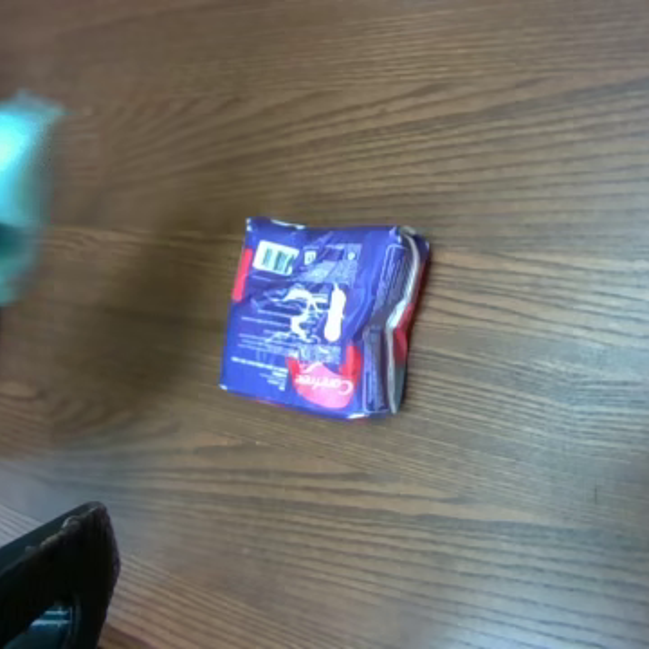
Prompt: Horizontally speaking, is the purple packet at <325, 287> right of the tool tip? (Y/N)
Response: N

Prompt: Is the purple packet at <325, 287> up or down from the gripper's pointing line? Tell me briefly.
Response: Move down.

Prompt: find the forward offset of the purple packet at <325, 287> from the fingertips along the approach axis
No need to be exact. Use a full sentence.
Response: The along-axis distance from the fingertips to the purple packet at <325, 287> works out to 0.28 m.

